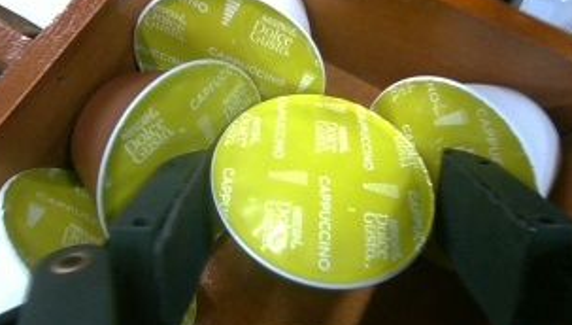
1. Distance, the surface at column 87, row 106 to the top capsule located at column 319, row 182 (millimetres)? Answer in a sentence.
The surface at column 87, row 106 and the top capsule located at column 319, row 182 are 61 millimetres apart.
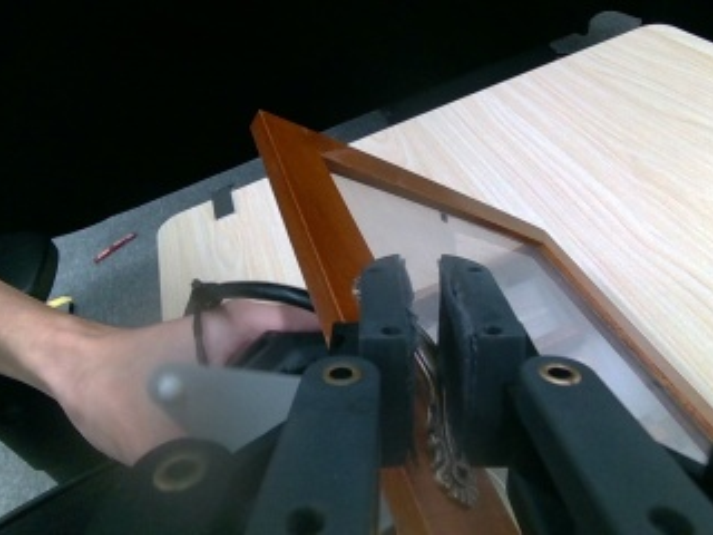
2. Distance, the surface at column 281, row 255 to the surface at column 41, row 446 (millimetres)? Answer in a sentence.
The surface at column 281, row 255 and the surface at column 41, row 446 are 307 millimetres apart.
